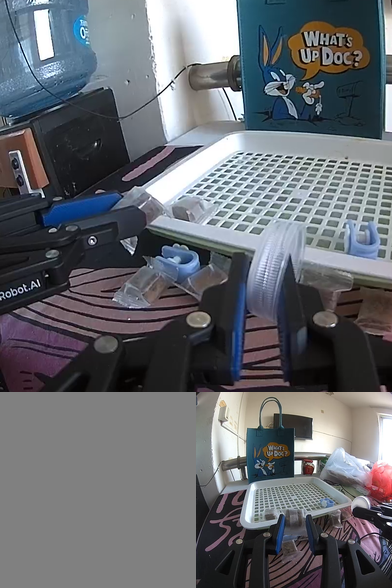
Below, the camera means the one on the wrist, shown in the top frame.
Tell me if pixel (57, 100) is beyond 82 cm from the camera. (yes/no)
no

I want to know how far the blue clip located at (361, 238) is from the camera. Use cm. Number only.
20.3

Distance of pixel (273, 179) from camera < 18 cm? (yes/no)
no

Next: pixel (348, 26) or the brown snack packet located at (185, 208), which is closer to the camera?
brown snack packet located at (185, 208)

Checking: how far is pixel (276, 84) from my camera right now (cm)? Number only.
49.4

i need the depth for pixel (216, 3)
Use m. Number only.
0.689

